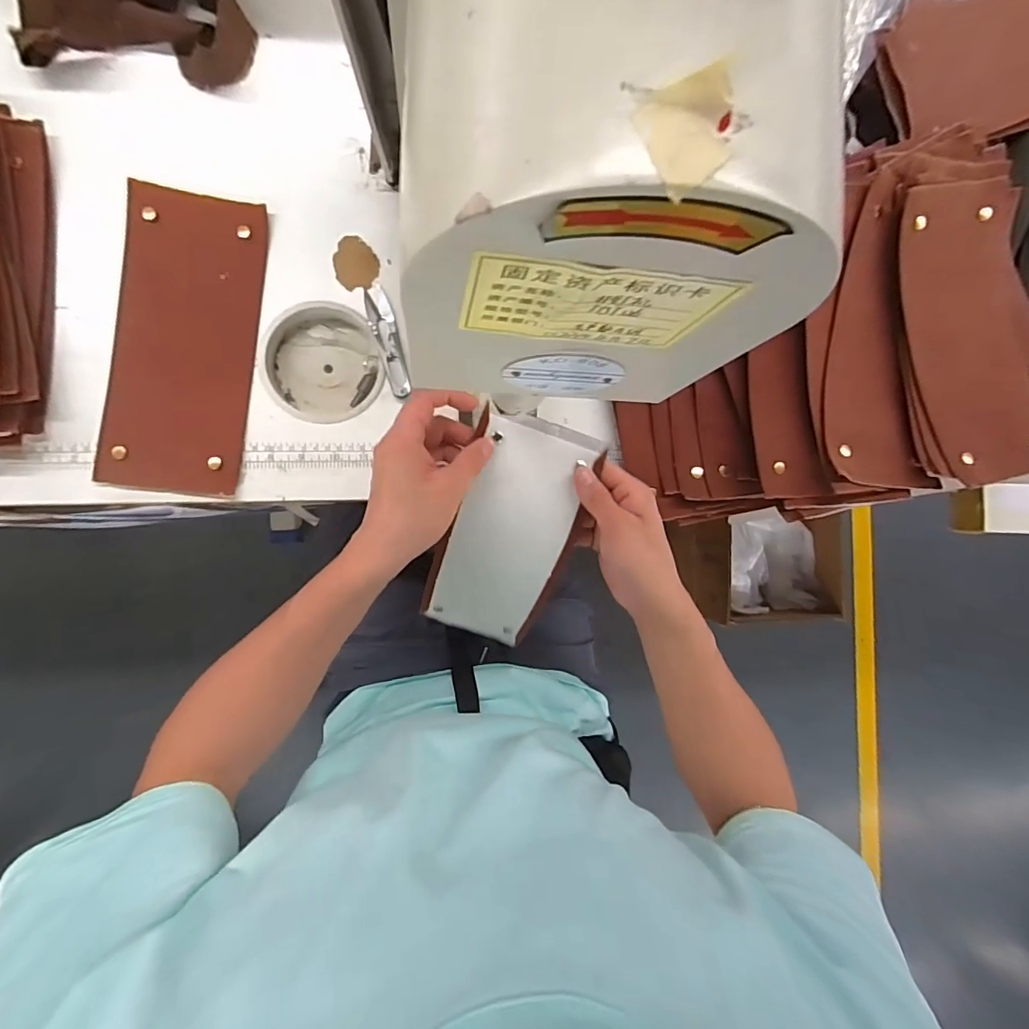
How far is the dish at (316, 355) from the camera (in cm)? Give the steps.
Edge pixels: (323, 302), (323, 424)
Real size ≈ 11.4 cm
Apparent size = 424 − 302 = 122 px
Focal length ≈ 500 px
Distance = focal length × real size / apparent size = 500 × 11.4 / 122 = 46.7 cm
